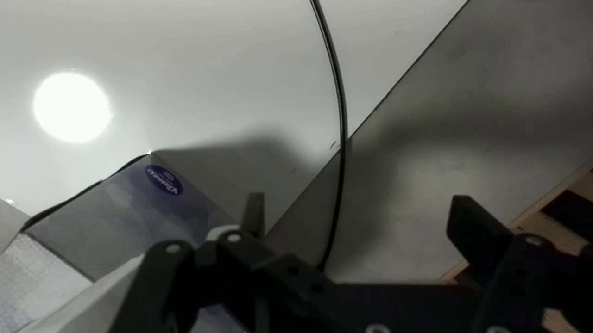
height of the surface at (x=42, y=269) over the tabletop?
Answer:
5.3 inches
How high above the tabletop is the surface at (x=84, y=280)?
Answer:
5.3 inches
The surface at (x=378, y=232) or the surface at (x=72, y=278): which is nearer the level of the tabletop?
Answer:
The surface at (x=378, y=232)
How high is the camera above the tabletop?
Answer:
10.2 inches
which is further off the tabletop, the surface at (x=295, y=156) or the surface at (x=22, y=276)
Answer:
The surface at (x=22, y=276)
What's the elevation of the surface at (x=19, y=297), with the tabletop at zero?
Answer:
5.3 inches
